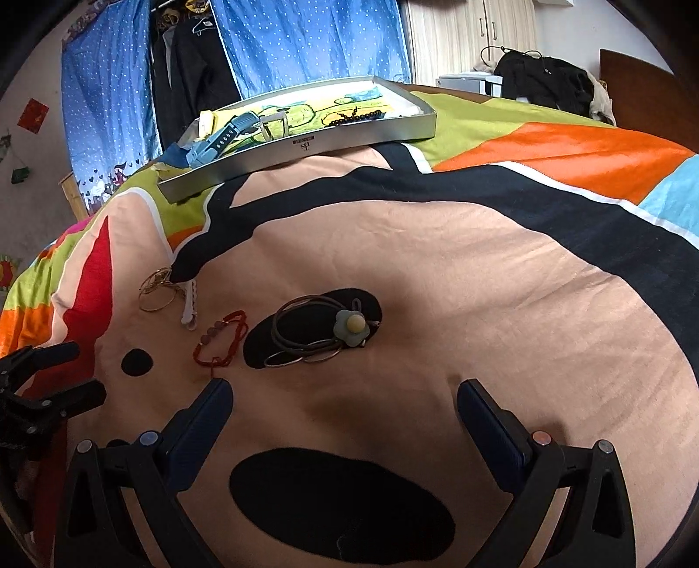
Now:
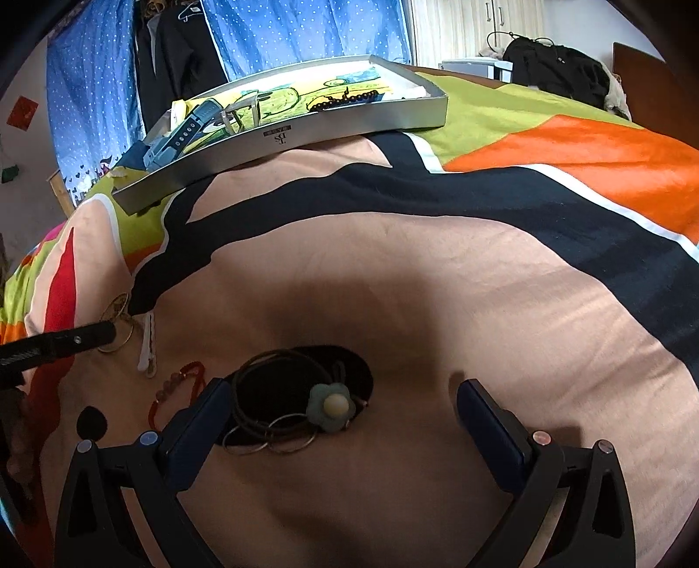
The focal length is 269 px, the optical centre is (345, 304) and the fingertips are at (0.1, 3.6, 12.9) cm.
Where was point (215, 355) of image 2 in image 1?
[255, 304]
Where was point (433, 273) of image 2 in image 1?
[423, 237]
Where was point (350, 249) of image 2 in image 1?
[363, 225]
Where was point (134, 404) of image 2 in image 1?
[177, 349]
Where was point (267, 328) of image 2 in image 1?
[298, 282]
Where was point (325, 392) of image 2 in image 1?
[348, 314]
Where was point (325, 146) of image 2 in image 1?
[339, 153]
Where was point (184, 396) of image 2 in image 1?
[227, 337]
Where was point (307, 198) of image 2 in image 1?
[327, 191]
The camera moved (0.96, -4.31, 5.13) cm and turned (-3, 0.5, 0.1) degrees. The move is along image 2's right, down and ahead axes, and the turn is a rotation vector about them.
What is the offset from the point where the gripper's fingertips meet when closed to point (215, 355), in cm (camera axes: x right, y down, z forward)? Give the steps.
Match in image 1: (255, 304)
Lens distortion: large, but it has little effect on this depth
Corrected for the turn = (255, 304) rotated by (3, -0.5, -0.1) degrees = (252, 290)
Shift in y = 290 − 355 = -65 px
Pixels from centre = 290 − 304 = -14 px
Depth = (focal length × move down − pixels from centre × move ahead) / shift = (269 × (-4.31) − (-14) × 5.13) / (-65) = (-1159.39 − (-71.82)) / (-65) = -1087.57 / (-65) = 16.7 cm
Right of the camera ≈ -8.9 cm
Down from the camera ≈ 3.5 cm
From the fingertips = (right, down, depth) − fingertips = (-8.9, 3.5, 16.7) − (0.1, 3.6, 12.9) = (-9.0, -0.1, 3.8) cm
Is that point where the fingertips would close? no
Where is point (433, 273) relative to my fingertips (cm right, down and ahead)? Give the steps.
Match in image 1: (423, 237)
Lens distortion: small
Corrected for the turn = (423, 237) rotated by (3, -0.5, -0.1) degrees = (421, 222)
Shift in y = 222 − 273 = -51 px
Pixels from centre = 222 − 304 = -82 px
Depth = (focal length × move down − pixels from centre × move ahead) / shift = (269 × (-4.31) − (-82) × 5.13) / (-51) = (-1159.39 − (-420.66)) / (-51) = -738.73 / (-51) = 14.5 cm
Right of the camera ≈ 5.0 cm
Down from the camera ≈ -1.7 cm
From the fingertips = (right, down, depth) − fingertips = (5.0, -1.7, 14.5) − (0.1, 3.6, 12.9) = (4.9, -5.3, 1.6) cm
Is that point where the fingertips would close? no
